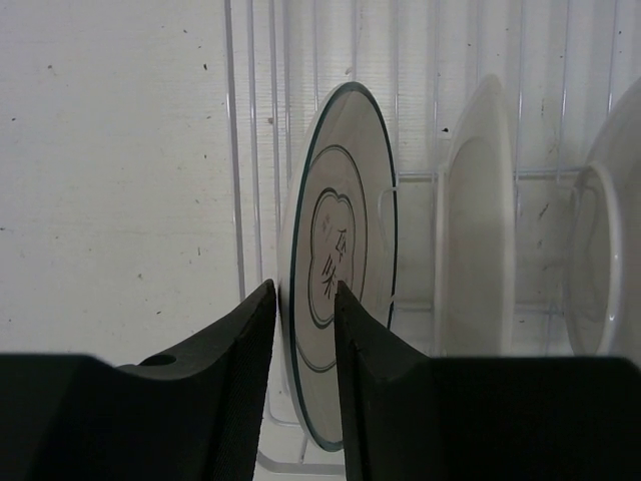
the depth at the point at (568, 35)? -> 0.293 m from the camera.
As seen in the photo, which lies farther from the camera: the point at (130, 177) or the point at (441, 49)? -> The point at (130, 177) is further away.
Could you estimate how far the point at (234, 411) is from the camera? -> Depth: 0.078 m.
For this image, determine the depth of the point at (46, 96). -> I'd say 0.351 m.
